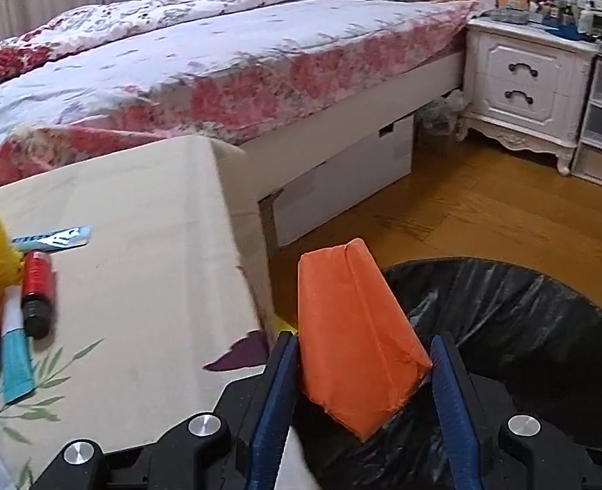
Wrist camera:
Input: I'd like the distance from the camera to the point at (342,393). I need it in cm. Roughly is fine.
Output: 10 cm
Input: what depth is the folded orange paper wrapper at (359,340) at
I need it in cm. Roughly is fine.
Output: 11 cm
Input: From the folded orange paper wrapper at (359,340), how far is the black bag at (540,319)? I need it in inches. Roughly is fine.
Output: 11 in
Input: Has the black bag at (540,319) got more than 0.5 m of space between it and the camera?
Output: No
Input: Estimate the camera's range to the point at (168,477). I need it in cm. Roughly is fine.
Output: 7 cm
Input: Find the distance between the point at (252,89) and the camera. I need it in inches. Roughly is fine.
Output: 35 in
